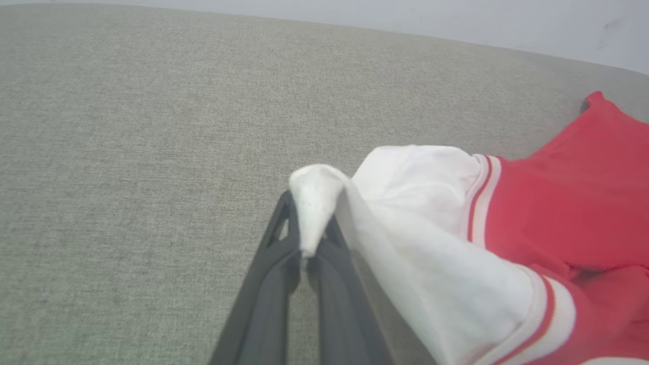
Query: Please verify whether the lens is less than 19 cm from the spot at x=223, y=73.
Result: No
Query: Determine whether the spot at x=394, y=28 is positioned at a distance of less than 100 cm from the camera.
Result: Yes
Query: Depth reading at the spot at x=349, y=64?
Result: 31.6 cm
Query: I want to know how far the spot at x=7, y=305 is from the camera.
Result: 13.3 cm
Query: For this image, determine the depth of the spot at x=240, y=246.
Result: 16.8 cm
